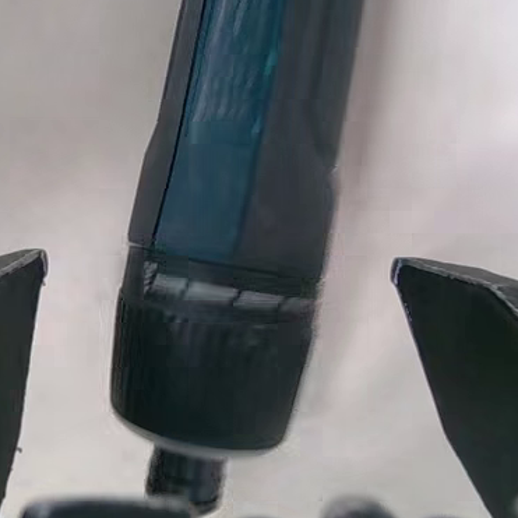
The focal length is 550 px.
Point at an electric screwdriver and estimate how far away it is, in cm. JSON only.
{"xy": [231, 225], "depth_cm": 8.5}
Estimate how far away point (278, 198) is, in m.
0.09
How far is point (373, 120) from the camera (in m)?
0.12
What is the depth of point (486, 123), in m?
0.12
